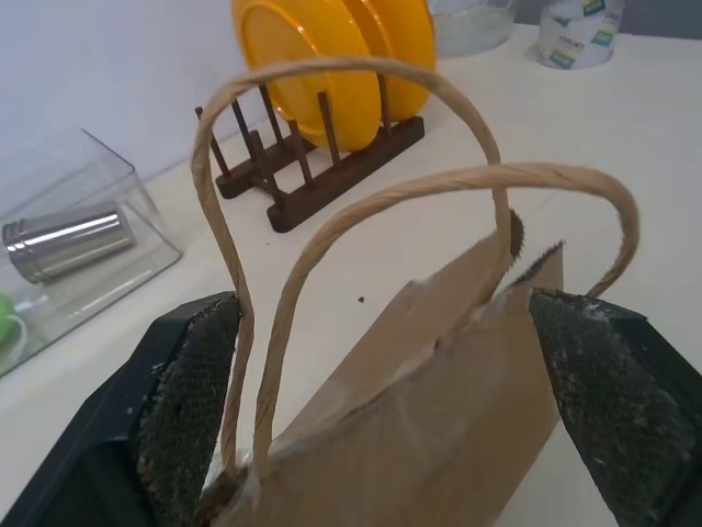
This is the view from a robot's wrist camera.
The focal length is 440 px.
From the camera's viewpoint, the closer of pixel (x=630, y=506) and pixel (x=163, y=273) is pixel (x=630, y=506).
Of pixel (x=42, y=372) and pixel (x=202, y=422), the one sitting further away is pixel (x=42, y=372).
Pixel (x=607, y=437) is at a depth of 7.4 centimetres.
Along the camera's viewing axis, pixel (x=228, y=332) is 9.5 centimetres out.
